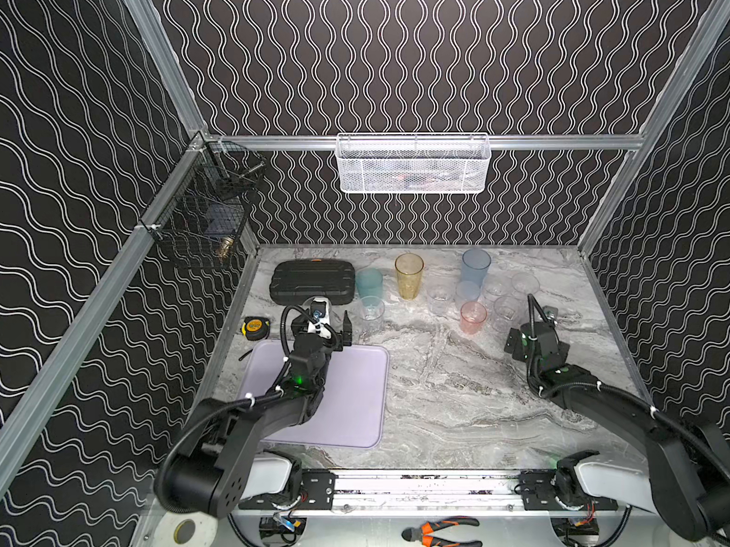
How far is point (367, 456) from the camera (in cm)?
80.6
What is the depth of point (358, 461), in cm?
80.1
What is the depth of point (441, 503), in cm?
74.8
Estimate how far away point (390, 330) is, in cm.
102.3
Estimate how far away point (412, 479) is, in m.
0.784
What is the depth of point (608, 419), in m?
0.541
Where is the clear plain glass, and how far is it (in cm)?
(441, 293), 107.5 cm
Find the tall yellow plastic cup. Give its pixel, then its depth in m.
(409, 268), 0.996 m
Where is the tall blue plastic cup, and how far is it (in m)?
(476, 262), 0.994 m
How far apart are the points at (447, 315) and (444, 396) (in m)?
0.249
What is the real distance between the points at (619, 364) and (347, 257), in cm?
87.7
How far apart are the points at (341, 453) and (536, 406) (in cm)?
49.4
